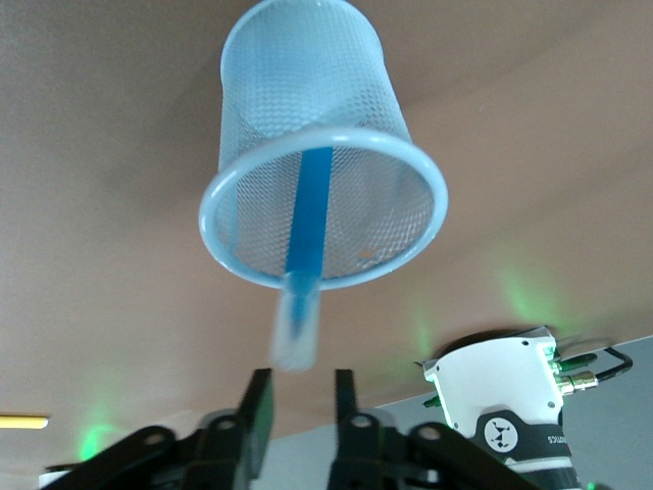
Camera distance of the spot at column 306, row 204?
15.0 cm.
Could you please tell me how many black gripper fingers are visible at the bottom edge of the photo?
Two gripper fingers.
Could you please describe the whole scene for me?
A light blue mesh, cup-shaped object with a rounded rim sits against a plain brownish surface, with a blue strip running along it to a translucent tip. Black gripper fingers reach in from the bottom edge, and a white and dark grey robotic device with cables is at the lower right. Green light glows in patches on the surface, and a small yellow item is at the left edge.
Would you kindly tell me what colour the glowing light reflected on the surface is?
The glowing light is green.
